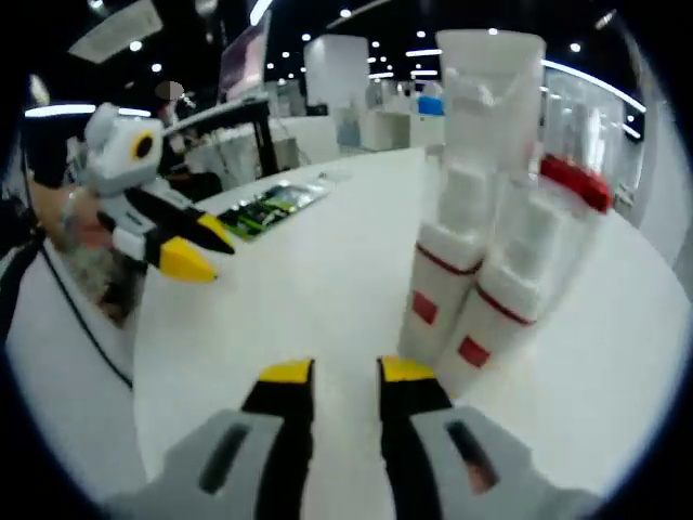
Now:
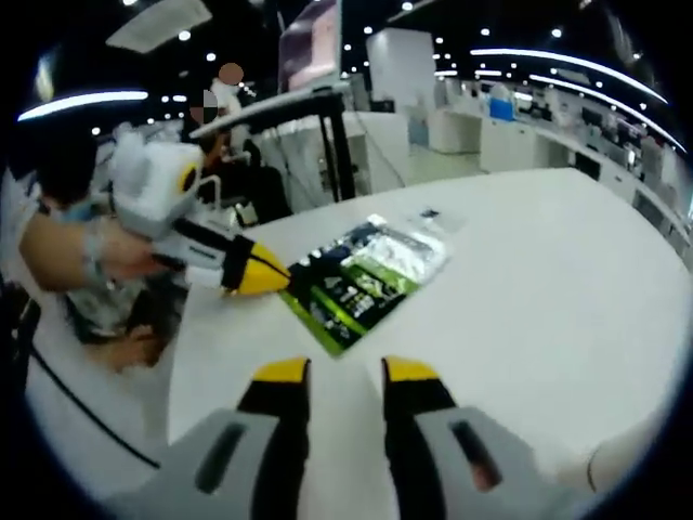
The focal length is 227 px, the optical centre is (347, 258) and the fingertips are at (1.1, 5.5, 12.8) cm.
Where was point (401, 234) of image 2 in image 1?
[301, 189]
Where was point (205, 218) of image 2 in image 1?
[163, 191]
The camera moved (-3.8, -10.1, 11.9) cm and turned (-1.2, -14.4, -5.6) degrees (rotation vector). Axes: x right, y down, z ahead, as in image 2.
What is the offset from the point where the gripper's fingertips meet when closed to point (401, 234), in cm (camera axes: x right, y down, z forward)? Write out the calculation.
In image 1: (301, 189)
Lens distortion: too large to triangulate
Depth by eye: about 25.4 cm
Right of the camera: about 6.2 cm
Down from the camera: about -2.8 cm
From the fingertips = (right, down, depth) - fingertips = (6.2, -2.8, 25.4) - (1.1, 5.5, 12.8) = (5.1, -8.3, 12.6) cm
Between the fingers? no
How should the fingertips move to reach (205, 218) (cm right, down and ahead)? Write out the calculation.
In image 1: (163, 191)
Lens distortion: too large to triangulate
Depth by eye: about 19.1 cm
Right of the camera: about -14.1 cm
Down from the camera: about -4.0 cm
From the fingertips = (right, down, depth) - fingertips = (-14.1, -4.0, 19.1) - (1.1, 5.5, 12.8) = (-15.2, -9.5, 6.3) cm
Between the fingers? no
